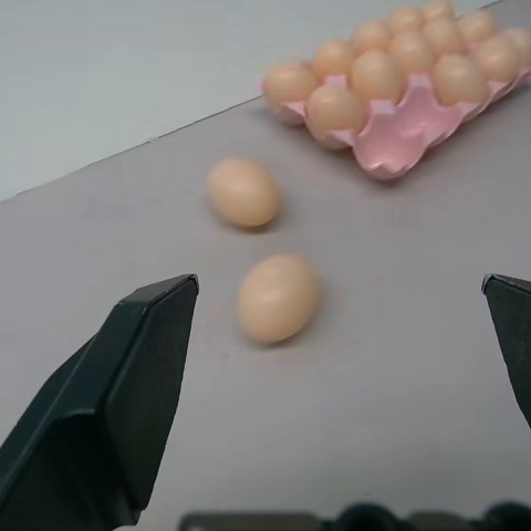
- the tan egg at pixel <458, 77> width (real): 4 cm
